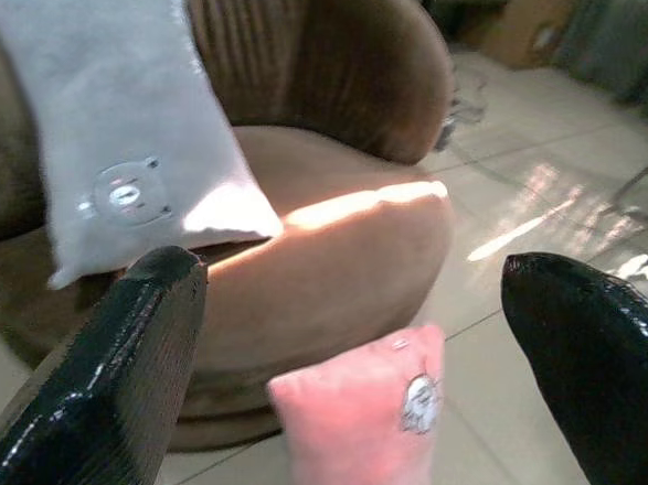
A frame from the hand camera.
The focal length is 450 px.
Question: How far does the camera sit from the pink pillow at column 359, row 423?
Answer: Roughly 53.8cm from the viewpoint.

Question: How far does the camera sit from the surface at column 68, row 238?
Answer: Roughly 46.7cm from the viewpoint.

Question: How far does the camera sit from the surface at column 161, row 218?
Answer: Roughly 49.3cm from the viewpoint.

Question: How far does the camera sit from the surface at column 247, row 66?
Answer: Roughly 82.9cm from the viewpoint.

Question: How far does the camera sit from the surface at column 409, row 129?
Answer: Roughly 85.2cm from the viewpoint.

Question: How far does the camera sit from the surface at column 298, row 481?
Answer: Roughly 59.7cm from the viewpoint.

